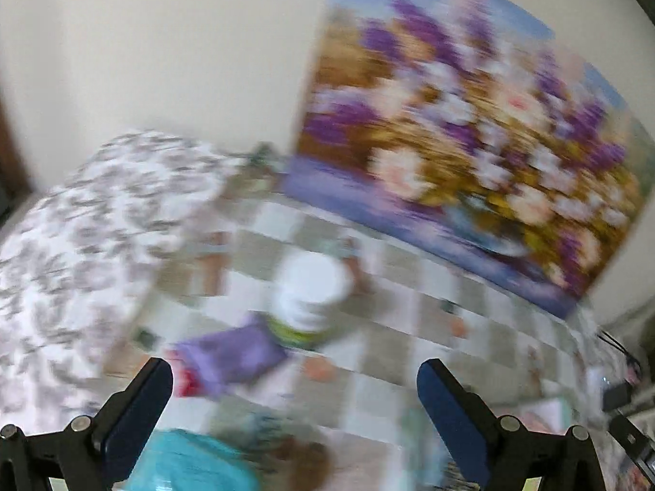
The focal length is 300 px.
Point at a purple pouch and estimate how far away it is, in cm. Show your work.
Location: (234, 355)
Edges: (221, 332), (246, 380)
Span in pixels = √((246 − 221)² + (380 − 332)²) = 54 px
Real span ≈ 5.1 cm
Distance from the camera = focal length × real span / span in pixels = 300 × 5.1 / 54 = 28.3 cm
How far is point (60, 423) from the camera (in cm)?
20.9
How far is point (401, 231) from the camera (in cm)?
41.0
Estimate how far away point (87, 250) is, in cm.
32.9
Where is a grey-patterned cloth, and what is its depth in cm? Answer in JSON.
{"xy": [49, 308], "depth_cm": 27.5}
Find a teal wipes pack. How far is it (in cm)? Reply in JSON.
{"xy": [191, 485], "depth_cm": 14.7}
